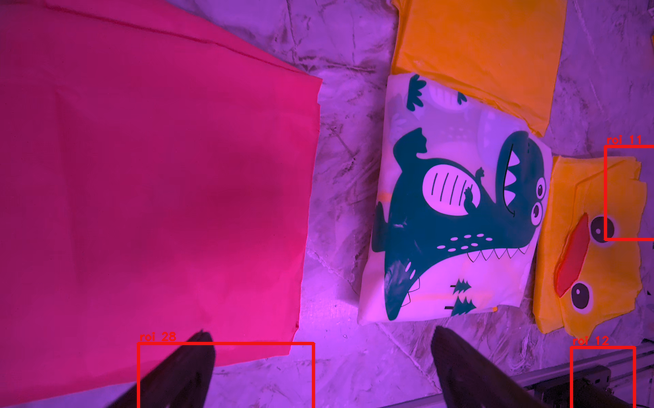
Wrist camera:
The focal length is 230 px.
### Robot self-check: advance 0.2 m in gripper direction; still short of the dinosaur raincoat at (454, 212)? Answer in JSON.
{"answer": false}

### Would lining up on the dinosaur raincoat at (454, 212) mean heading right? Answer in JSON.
{"answer": true}

